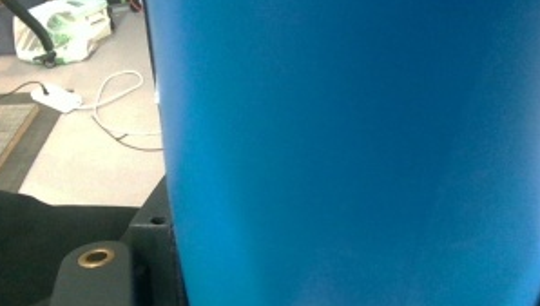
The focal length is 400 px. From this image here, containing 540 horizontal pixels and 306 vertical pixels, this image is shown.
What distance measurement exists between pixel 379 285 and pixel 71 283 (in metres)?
0.052

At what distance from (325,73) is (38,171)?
203.5 centimetres

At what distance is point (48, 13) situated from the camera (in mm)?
3006

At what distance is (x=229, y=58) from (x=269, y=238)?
0.92 inches

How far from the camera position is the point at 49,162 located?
1829 mm

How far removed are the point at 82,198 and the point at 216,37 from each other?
1.754 metres

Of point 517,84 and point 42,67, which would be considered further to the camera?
point 42,67

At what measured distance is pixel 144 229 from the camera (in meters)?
0.080

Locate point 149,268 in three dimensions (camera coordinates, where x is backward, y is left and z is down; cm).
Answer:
(-8.0, 2.5, 2.4)

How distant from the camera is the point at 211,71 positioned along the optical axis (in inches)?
1.77

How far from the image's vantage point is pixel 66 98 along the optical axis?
2.277 metres

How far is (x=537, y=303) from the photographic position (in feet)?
0.225

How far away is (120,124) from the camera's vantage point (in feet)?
6.646

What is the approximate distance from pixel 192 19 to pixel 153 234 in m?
0.050

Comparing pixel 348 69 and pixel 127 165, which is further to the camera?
pixel 127 165

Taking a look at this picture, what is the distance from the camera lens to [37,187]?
169.6 cm

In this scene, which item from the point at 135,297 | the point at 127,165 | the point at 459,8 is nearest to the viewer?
the point at 459,8

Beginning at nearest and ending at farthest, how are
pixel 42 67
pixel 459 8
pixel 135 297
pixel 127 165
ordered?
pixel 459 8, pixel 135 297, pixel 127 165, pixel 42 67

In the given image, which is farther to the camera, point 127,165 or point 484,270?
point 127,165

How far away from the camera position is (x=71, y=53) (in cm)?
293.7

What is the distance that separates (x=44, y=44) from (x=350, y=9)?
3.244 meters

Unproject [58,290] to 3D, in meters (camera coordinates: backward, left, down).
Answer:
(-0.065, 0.036, 0.023)

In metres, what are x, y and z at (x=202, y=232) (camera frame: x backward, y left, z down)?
(-0.058, 0.010, 0.012)
